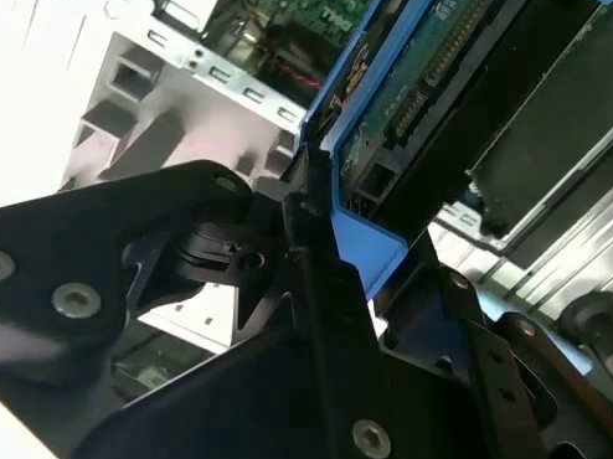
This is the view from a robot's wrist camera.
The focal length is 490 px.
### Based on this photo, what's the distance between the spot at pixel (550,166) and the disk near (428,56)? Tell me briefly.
253 mm

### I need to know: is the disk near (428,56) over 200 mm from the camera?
no

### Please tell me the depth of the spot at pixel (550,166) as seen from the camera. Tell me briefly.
The depth is 329 mm.

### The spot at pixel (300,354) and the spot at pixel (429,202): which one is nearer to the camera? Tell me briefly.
Closer: the spot at pixel (300,354)

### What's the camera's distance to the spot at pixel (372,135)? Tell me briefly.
132 mm.

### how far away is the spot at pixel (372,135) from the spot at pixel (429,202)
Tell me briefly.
roughly 24 mm

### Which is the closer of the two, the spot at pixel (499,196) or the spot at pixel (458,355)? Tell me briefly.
The spot at pixel (458,355).

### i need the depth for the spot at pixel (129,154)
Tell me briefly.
403 mm or so.

